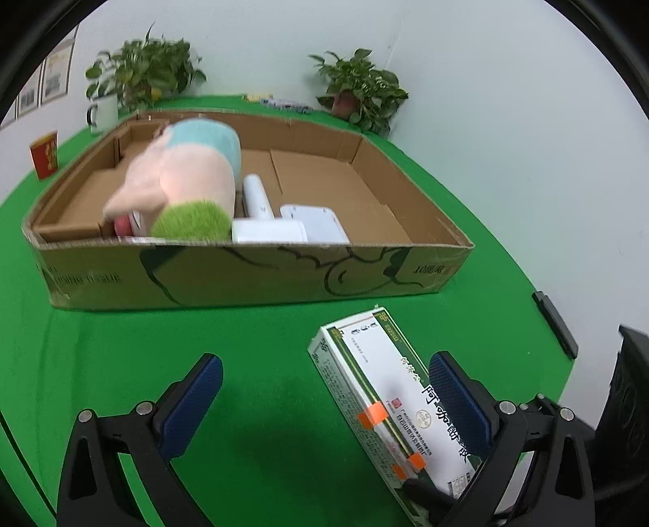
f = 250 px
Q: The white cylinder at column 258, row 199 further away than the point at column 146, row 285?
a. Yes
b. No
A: a.
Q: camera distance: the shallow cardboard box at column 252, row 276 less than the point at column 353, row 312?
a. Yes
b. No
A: a.
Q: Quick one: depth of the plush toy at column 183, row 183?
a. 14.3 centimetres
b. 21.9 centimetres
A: a.
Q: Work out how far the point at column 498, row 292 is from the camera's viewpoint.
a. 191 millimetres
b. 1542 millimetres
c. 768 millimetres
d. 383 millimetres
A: d.
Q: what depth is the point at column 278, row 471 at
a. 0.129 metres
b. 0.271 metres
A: a.
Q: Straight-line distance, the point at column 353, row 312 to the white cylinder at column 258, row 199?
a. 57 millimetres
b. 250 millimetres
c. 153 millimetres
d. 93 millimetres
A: c.
